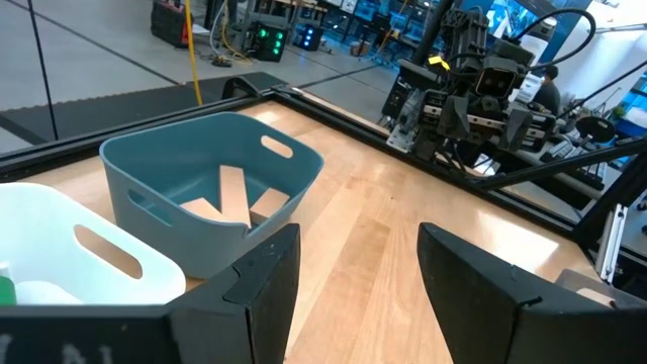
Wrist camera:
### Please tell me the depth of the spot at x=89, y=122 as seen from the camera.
roughly 2000 millimetres

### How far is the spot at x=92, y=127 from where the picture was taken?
roughly 1955 millimetres

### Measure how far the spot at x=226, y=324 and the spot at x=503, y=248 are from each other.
roughly 584 millimetres

